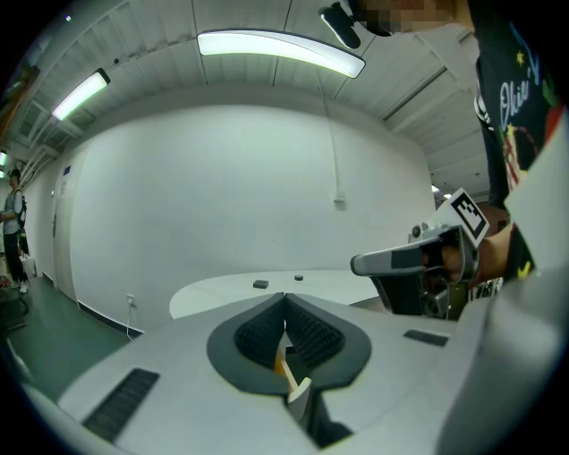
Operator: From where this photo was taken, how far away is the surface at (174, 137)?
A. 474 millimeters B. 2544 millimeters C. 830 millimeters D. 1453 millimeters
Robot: C
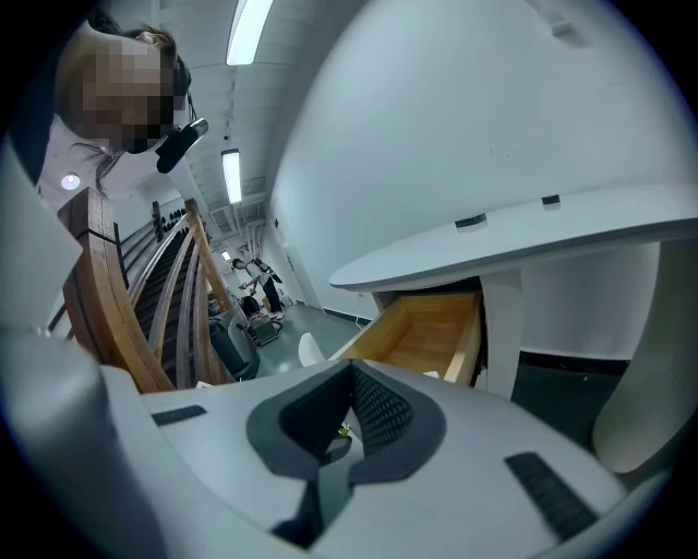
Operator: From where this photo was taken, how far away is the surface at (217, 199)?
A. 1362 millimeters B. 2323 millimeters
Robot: B
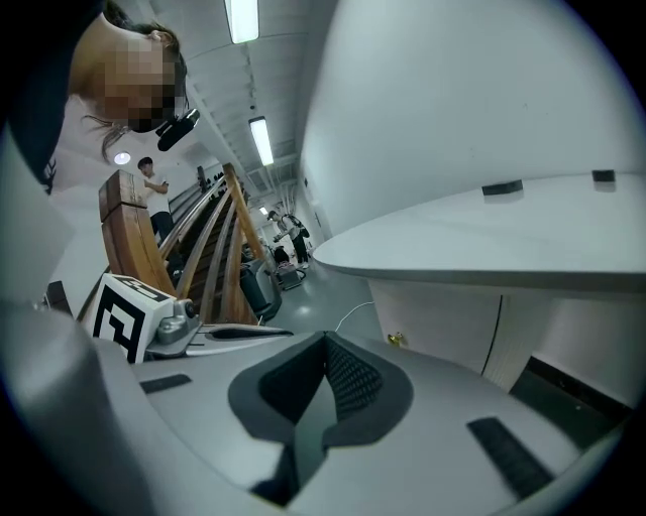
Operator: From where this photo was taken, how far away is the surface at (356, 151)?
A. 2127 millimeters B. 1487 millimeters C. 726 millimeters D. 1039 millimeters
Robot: D
